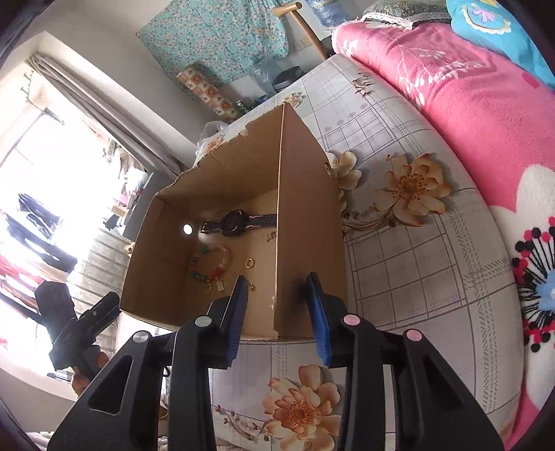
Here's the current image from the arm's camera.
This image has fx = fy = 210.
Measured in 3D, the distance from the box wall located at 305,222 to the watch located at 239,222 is 18.0 cm.
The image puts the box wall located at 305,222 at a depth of 15.0 cm.
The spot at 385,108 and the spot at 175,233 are 41.2 cm apart.
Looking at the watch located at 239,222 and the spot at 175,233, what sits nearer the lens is the watch located at 239,222.
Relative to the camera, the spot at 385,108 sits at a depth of 24.0 cm.
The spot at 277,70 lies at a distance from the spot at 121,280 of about 279.9 cm.
